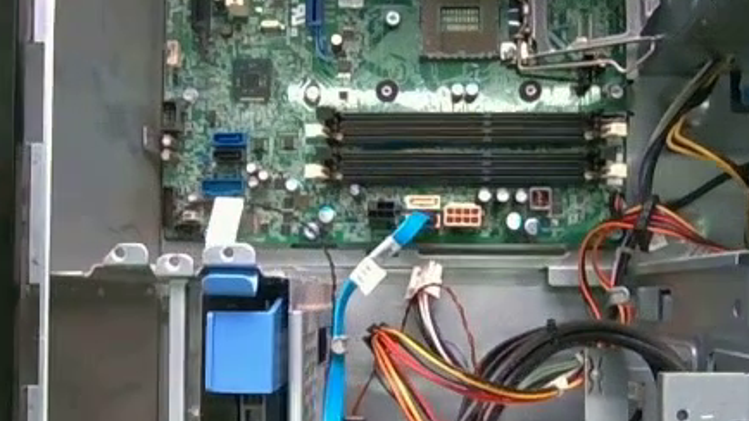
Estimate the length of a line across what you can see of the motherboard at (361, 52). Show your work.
Real size ≈ 25.0 cm
Edge pixels: (166, 52), (648, 52)
Size in the image = 648 - 166 = 482 px
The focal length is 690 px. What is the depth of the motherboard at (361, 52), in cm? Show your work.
Distance from the camera = focal length · real size / size in the image = 690 · 25.0 / 482 = 35.8 cm
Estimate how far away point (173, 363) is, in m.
0.226
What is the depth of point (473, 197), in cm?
36.0
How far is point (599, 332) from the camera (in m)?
0.303
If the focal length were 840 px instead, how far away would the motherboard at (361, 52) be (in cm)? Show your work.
Distance from the camera = focal length · real size / size in the image = 840 · 25.0 / 482 = 43.6 cm
